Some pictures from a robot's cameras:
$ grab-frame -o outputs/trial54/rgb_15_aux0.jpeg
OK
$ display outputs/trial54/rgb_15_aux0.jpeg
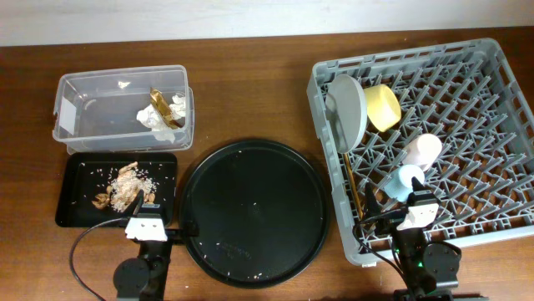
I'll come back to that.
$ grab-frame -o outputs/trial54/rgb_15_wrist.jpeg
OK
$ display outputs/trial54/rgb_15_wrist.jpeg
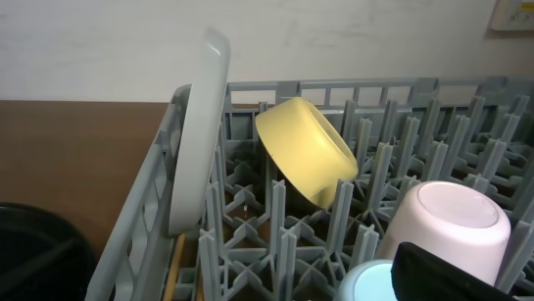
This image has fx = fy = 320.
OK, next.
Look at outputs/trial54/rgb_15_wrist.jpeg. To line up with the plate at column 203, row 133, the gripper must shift left.
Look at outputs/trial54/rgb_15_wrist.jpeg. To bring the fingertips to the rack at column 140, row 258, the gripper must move 2.8 inches to the left, 4.0 inches down and 3.9 inches forward.
